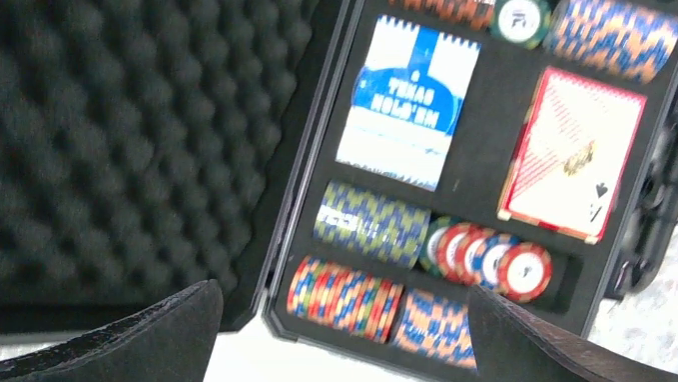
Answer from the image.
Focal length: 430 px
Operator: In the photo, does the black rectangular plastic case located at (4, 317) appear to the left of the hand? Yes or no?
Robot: Yes
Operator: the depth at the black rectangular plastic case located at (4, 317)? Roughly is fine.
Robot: 18 centimeters
